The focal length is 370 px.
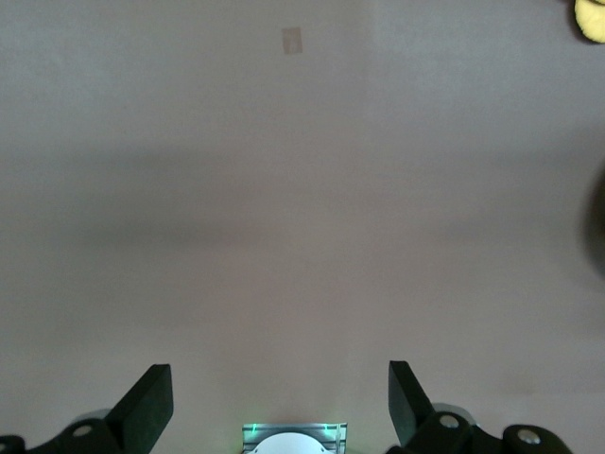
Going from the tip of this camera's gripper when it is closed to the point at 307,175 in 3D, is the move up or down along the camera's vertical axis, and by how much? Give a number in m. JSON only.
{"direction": "up", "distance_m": 0.140}

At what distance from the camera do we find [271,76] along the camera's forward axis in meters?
0.470

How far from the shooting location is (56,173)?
506 mm

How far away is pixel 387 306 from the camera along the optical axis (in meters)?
0.593

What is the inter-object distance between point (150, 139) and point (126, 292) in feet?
0.806

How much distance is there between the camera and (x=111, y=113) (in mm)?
480

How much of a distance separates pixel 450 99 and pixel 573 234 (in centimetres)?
29.1

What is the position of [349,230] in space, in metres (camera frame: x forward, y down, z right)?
(0.545, -0.001, 0.065)

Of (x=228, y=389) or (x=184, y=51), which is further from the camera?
(x=228, y=389)

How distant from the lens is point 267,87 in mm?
474

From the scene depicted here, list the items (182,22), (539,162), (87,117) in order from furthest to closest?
(539,162), (87,117), (182,22)

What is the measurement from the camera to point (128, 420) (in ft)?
0.376

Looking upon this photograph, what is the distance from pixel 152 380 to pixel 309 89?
42.3 centimetres

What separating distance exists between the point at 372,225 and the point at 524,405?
46.8 centimetres

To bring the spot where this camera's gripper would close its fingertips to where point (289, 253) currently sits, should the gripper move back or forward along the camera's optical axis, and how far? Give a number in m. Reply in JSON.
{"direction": "forward", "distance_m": 0.392}

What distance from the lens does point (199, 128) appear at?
489 mm

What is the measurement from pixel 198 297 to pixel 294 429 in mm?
322

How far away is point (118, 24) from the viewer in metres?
0.445

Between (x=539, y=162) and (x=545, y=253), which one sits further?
(x=545, y=253)

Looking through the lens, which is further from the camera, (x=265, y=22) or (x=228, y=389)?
(x=228, y=389)

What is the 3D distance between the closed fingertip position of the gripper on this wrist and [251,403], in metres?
0.558

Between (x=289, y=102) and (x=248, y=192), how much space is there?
135 mm

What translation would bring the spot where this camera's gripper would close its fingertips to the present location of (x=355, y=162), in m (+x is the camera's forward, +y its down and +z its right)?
(0.346, -0.158, 0.081)

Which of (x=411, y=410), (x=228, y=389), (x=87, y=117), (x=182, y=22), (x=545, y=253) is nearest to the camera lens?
(x=411, y=410)

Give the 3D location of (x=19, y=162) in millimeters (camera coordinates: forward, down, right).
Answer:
(499, -95, -393)

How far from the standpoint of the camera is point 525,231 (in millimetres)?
554

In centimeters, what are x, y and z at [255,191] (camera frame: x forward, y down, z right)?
(52.1, -5.6, -7.1)
